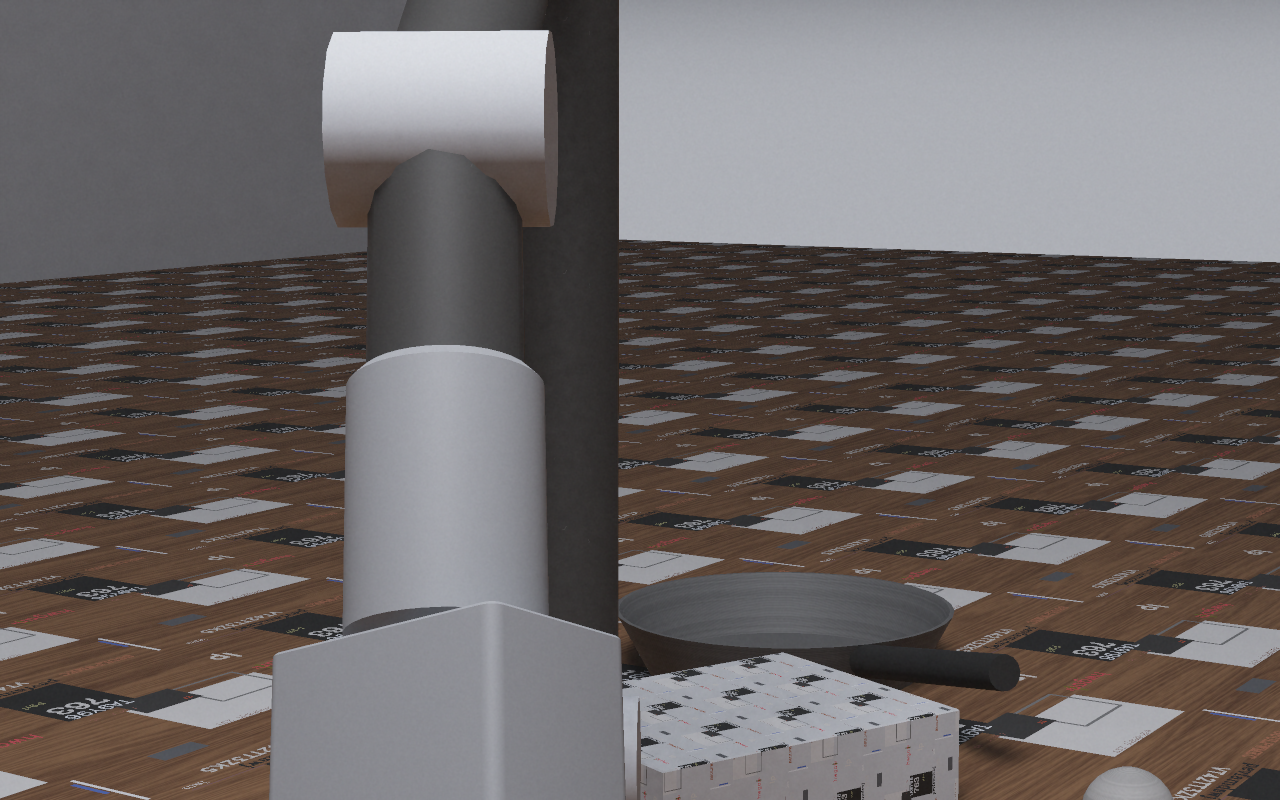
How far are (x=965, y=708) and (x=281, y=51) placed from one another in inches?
182.22

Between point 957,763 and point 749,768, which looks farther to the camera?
point 957,763

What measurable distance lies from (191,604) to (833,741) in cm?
75.4

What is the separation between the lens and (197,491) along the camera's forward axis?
2314 mm

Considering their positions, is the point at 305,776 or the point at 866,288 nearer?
the point at 305,776

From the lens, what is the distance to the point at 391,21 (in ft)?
20.22

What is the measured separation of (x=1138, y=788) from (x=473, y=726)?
2.423 feet

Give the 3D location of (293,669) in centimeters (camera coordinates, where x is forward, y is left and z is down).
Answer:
(52.7, 8.3, 6.4)

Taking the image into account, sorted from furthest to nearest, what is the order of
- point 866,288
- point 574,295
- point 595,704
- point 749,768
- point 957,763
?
point 866,288, point 957,763, point 749,768, point 574,295, point 595,704

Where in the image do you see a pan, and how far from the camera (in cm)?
[807,623], 166.3 cm

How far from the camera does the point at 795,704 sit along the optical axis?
1259 millimetres

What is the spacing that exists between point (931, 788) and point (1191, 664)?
1.340 ft

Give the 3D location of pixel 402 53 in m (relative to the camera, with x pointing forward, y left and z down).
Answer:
(0.562, 0.061, -0.088)

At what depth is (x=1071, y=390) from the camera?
308.2cm

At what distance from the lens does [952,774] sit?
125.0 centimetres

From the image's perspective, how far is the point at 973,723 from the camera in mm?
1431

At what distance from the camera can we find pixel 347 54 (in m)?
0.56

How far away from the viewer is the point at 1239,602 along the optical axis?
1772 millimetres
